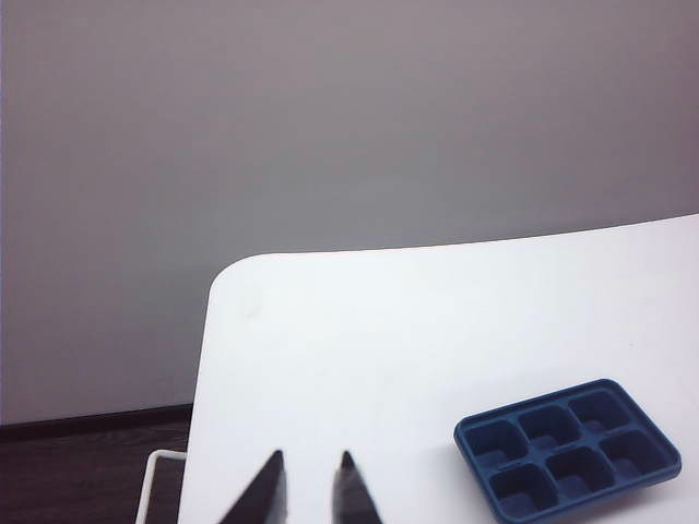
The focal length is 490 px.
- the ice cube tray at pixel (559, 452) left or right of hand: right
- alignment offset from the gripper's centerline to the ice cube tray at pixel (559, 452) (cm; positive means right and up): [12.1, -15.1]
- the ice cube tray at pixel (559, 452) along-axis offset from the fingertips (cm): 13.1
